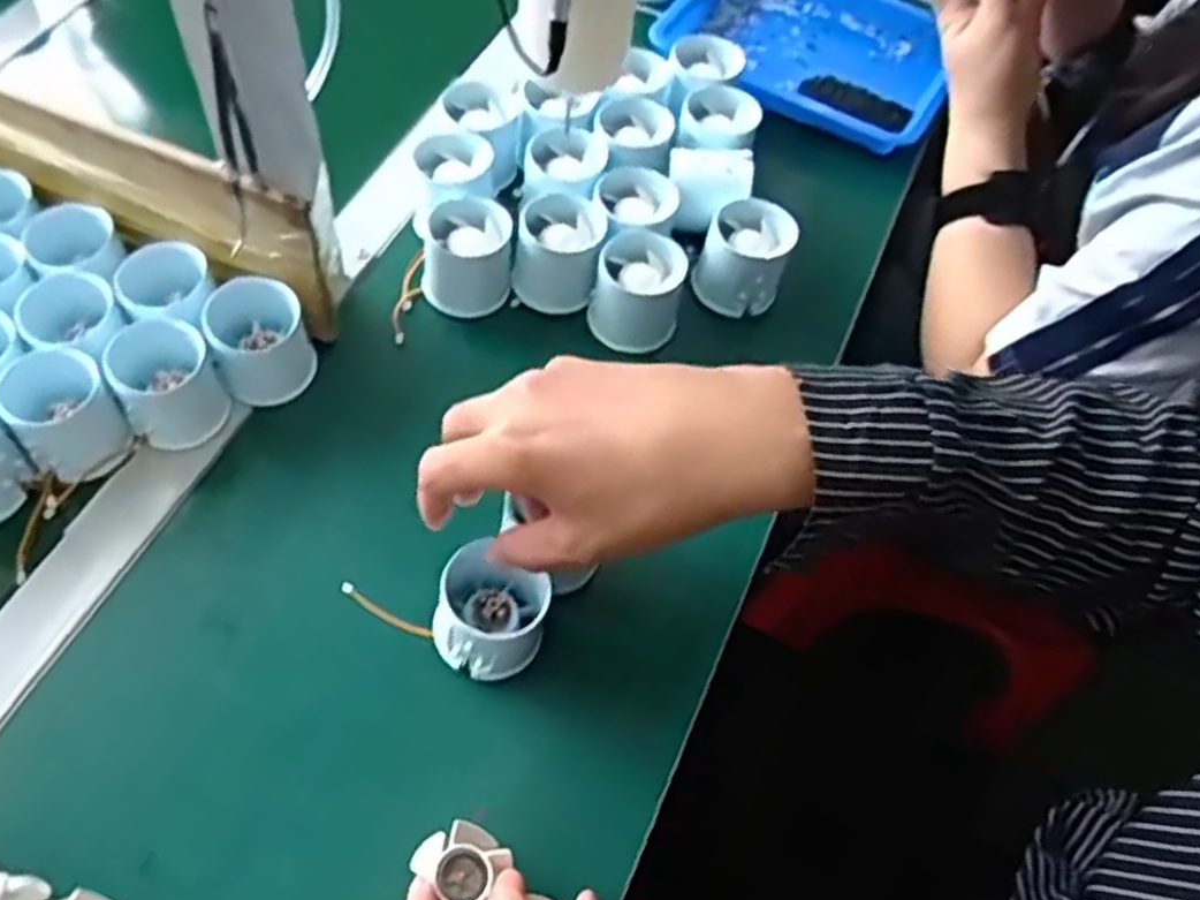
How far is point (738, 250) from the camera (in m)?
0.544
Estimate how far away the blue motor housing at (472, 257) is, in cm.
55.7
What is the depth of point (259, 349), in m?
0.494
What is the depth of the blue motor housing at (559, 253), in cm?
56.1
